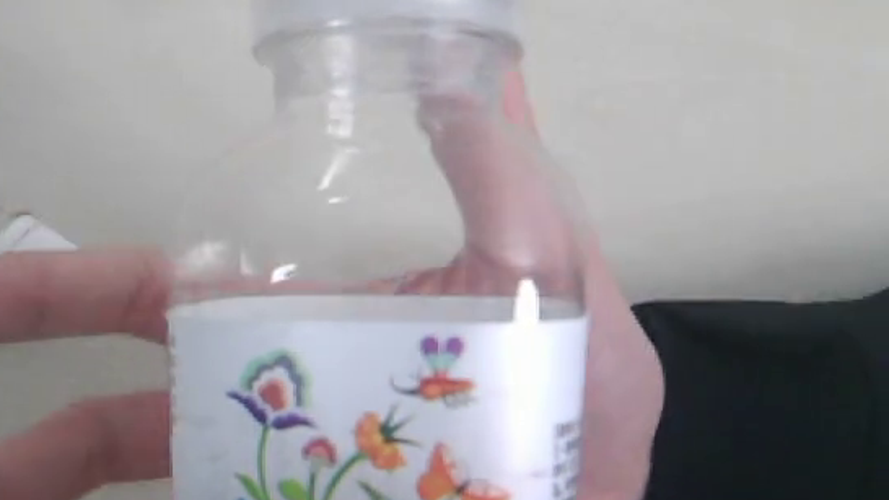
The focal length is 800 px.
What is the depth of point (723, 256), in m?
0.257
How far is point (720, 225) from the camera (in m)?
0.257
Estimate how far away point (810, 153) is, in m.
0.261
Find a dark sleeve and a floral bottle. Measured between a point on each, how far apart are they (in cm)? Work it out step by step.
Dark sleeve: pixel (767, 497), depth ~ 18.5 cm
Floral bottle: pixel (380, 320), depth ~ 9.4 cm
Difference across the image ~ 9.7 cm
Depth difference = 18.5 - 9.4 = 9.1 cm
Distance = sqrt(difference across the image**2 + depth difference**2) = sqrt(9.7**2 + 9.1**2) = 13.3 cm
